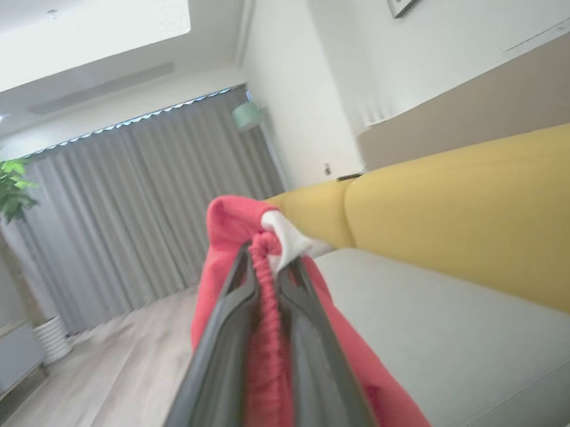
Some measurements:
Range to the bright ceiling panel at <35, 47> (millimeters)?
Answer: 2116
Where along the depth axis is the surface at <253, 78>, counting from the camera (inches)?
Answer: 127.0
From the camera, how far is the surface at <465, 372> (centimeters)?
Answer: 51.5
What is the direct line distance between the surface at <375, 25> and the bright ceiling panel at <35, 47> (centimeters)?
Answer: 251.1
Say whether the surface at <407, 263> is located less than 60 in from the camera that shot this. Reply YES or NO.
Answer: YES
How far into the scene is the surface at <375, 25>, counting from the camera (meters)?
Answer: 1.690
